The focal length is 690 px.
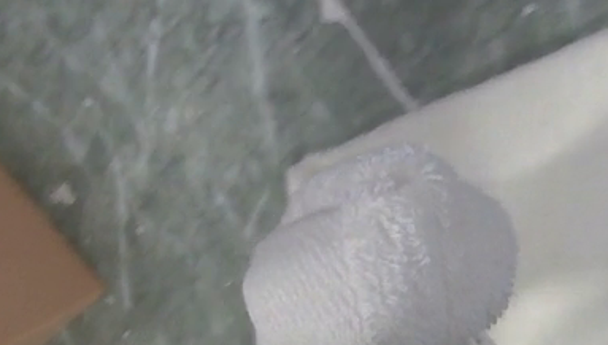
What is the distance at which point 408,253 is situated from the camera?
4.00 inches

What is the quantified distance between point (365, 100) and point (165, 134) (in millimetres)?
106

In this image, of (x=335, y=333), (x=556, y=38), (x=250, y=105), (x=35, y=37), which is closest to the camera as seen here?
(x=335, y=333)

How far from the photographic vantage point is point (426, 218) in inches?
4.21

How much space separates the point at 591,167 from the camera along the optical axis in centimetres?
29.8

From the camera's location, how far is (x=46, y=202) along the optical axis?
39.8 centimetres

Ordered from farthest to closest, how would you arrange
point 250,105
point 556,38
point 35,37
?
point 35,37
point 250,105
point 556,38

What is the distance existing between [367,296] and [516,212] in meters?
0.235

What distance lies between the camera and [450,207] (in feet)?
0.366

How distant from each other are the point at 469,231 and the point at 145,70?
0.283m

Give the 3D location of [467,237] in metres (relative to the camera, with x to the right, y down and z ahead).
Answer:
(0.027, 0.011, 0.111)

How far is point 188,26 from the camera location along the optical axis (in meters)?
0.356

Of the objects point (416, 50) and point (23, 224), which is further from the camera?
point (23, 224)

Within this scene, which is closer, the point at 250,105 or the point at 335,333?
the point at 335,333

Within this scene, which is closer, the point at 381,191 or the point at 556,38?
the point at 381,191

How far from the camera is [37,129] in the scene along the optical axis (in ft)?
1.286

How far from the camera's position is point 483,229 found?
0.114m

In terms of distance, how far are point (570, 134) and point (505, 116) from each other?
0.031m

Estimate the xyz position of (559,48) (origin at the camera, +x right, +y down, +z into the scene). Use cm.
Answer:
(11.6, -5.7, 30.1)

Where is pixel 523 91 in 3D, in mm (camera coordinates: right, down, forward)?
(100, -37, 304)

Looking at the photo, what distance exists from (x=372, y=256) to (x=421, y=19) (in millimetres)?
238

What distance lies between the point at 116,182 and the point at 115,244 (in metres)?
0.034

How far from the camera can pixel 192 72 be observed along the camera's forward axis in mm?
359
